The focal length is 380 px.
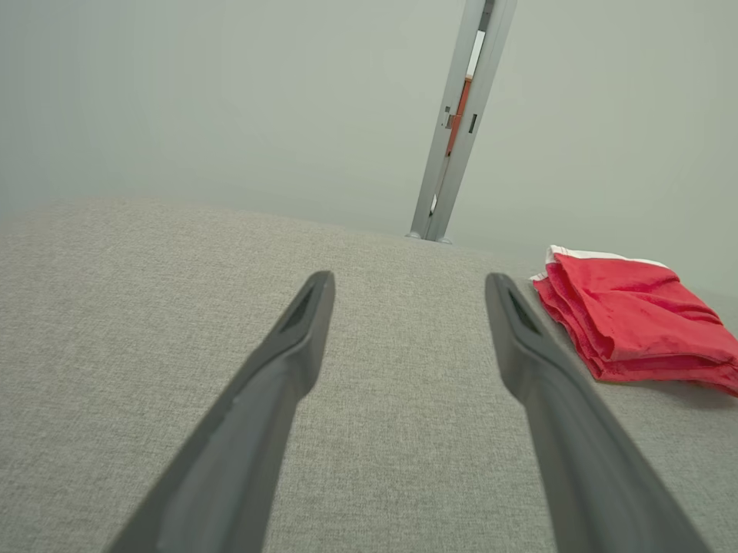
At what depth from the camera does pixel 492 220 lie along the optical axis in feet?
2.60

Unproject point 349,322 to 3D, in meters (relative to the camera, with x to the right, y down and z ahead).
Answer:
(-0.015, 0.036, 0.301)

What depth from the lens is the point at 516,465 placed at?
0.22m

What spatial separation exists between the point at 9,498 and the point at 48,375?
7.3cm

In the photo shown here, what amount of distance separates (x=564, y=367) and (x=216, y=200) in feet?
2.63

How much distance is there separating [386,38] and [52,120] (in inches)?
24.86

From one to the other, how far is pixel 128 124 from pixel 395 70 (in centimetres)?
50.1

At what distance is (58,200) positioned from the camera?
1.421 feet

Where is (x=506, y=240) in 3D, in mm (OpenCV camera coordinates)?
(311, -83, 817)

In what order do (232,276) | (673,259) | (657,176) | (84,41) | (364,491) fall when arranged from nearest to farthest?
(364,491) → (232,276) → (84,41) → (657,176) → (673,259)

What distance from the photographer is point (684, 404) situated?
0.28 meters

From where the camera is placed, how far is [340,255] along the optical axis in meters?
0.40

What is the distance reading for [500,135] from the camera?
0.70m

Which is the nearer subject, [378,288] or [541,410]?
[541,410]

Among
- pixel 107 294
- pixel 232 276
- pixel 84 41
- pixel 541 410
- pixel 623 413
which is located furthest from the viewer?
pixel 84 41

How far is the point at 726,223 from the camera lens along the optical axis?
797 millimetres

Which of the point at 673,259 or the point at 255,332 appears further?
the point at 673,259

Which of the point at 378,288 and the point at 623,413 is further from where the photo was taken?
the point at 378,288

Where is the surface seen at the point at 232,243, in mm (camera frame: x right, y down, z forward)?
(-135, -33, 380)

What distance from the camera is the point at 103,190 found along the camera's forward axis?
763mm

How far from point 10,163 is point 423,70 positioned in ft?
2.68

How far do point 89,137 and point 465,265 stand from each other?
2.427ft

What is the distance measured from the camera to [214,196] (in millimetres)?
768
